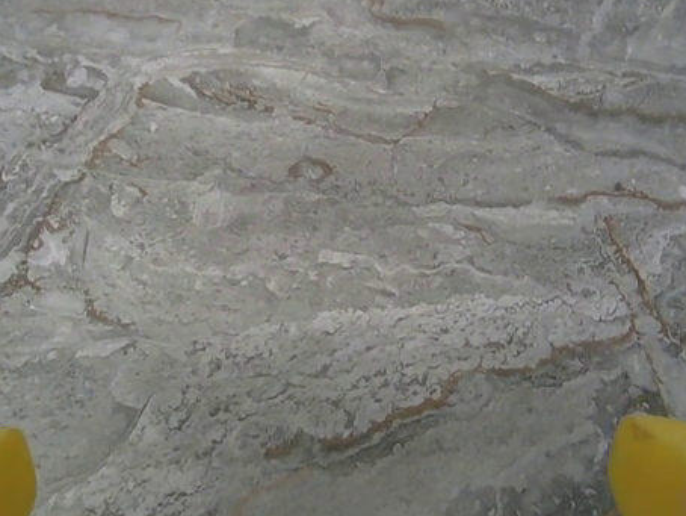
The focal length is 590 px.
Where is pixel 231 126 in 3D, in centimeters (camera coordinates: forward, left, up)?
(21.1, 4.1, 4.8)

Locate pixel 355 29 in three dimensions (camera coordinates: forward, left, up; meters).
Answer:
(0.243, -0.005, 0.096)

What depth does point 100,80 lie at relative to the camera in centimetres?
22.3

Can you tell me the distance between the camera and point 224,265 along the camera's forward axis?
17.9 cm

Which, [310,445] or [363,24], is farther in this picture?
[363,24]

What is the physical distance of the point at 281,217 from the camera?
18.9 cm

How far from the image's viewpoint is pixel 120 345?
164mm

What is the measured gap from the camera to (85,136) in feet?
0.68

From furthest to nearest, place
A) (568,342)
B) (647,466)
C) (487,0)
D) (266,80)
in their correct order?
(487,0)
(266,80)
(568,342)
(647,466)

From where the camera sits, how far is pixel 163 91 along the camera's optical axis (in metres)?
0.22

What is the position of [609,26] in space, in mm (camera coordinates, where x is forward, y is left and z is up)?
(247, -112, 97)

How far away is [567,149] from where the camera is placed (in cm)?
20.9

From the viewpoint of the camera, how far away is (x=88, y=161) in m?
0.20

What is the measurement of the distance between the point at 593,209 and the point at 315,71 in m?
0.11

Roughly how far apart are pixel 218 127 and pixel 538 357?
0.13 m

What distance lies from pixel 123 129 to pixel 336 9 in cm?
10.6

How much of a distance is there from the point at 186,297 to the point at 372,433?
0.217 ft

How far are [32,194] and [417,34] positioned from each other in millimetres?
161

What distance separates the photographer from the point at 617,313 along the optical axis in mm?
174

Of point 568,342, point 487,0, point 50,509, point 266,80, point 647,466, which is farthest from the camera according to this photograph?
point 487,0

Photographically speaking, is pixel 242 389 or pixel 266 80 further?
pixel 266 80

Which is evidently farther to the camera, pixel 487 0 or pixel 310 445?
pixel 487 0

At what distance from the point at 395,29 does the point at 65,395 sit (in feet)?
0.61
